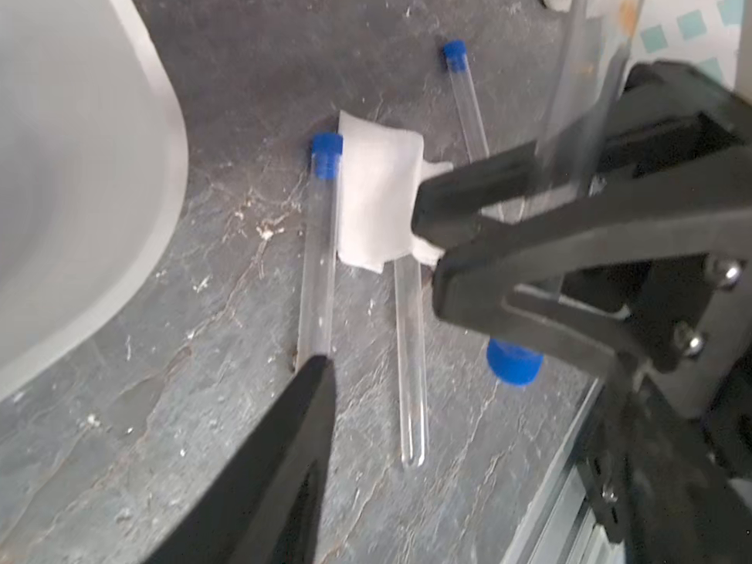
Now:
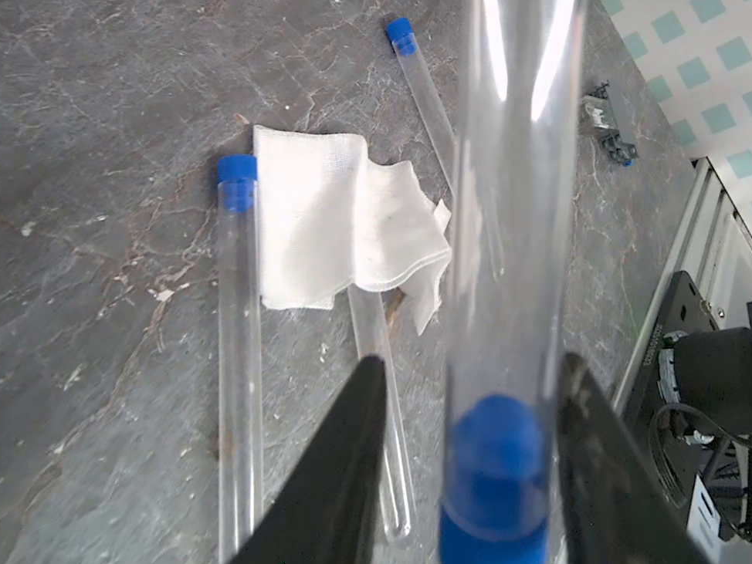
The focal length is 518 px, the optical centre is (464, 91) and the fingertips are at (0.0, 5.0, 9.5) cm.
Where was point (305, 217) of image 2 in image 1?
[371, 194]
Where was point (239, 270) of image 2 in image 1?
[320, 227]
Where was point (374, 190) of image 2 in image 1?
[424, 182]
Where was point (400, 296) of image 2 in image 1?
[429, 275]
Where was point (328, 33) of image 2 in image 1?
[399, 42]
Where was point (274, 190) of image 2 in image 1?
[351, 166]
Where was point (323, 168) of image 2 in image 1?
[389, 156]
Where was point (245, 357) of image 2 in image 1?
[318, 297]
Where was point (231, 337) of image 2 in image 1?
[310, 279]
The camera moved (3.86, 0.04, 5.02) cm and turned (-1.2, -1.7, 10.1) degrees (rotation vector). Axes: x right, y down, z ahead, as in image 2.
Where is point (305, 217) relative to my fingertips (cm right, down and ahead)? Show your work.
Same point in image 1: (371, 194)
Lens distortion: small
With the camera's turn undone = (371, 194) rotated by (1.2, 1.7, -10.1) degrees = (405, 196)
Disparity in x = 405 - 305 = 100 px
Pixels from centre = 405 - 464 = -59 px
Depth = (focal length · move right - pixels from centre · move ahead) / disparity = (518 · 3.86 - (-59) · 5.02) / 100 = (1999.48 - (-296.18)) / 100 = 2295.66 / 100 = 23.0 cm
Right of the camera ≈ -7.1 cm
Down from the camera ≈ 5.3 cm
From the fingertips = (right, down, depth) - fingertips = (-7.1, 5.3, 23.0) - (0.0, 5.0, 9.5) = (-7.1, 0.3, 13.5) cm
Between the fingers? no
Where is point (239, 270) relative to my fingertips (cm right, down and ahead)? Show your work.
Same point in image 1: (320, 227)
Lens distortion: small
With the camera's turn undone = (320, 227) rotated by (1.2, 1.7, -10.1) degrees = (362, 236)
Disparity in x = 362 - 239 = 123 px
Pixels from centre = 362 - 464 = -102 px
Depth = (focal length · move right - pixels from centre · move ahead) / disparity = (518 · 3.86 - (-102) · 5.02) / 123 = (1999.48 - (-512.04)) / 123 = 2511.52 / 123 = 20.4 cm
Right of the camera ≈ -8.9 cm
Down from the camera ≈ 6.6 cm
From the fingertips = (right, down, depth) - fingertips = (-8.9, 6.6, 20.4) - (0.0, 5.0, 9.5) = (-8.9, 1.6, 10.9) cm
Between the fingers? no
